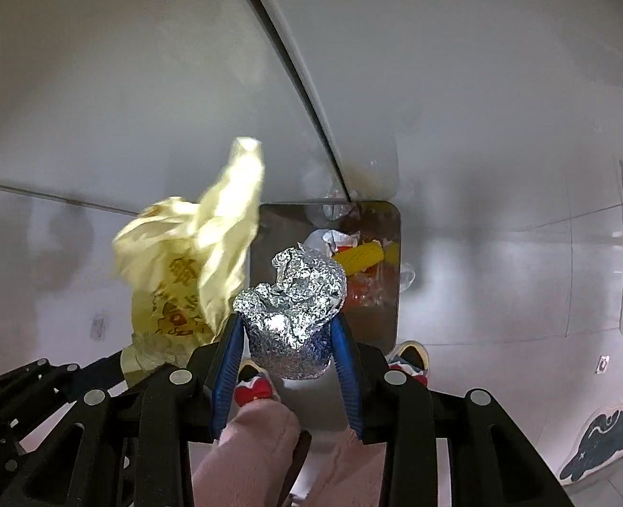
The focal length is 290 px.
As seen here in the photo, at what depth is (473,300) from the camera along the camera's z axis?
24.71 inches

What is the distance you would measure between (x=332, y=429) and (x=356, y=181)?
683 millimetres

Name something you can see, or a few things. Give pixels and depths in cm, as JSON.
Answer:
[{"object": "wrapper", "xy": [184, 272], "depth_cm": 12.9}, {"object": "steel-rimmed trash bin", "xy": [393, 319], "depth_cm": 33.9}]

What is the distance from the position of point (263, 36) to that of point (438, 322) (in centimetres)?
69.4

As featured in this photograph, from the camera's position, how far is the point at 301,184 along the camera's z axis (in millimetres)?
286

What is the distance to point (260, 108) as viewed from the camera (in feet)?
0.439

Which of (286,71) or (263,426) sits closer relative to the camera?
(286,71)

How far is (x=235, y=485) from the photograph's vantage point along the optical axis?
336mm

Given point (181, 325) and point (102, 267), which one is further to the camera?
point (102, 267)

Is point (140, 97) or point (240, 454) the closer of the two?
point (140, 97)

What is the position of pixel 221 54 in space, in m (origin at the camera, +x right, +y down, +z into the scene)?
(-0.032, -0.074, 0.088)

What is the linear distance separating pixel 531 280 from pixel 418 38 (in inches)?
29.47

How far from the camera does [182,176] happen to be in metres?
0.253

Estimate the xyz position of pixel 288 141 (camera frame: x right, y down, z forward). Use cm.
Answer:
(-1.4, -7.2, 18.0)

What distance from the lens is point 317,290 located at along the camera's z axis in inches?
4.10

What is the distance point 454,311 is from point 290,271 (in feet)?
2.128

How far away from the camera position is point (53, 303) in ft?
0.933

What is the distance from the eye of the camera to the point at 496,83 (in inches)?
3.59
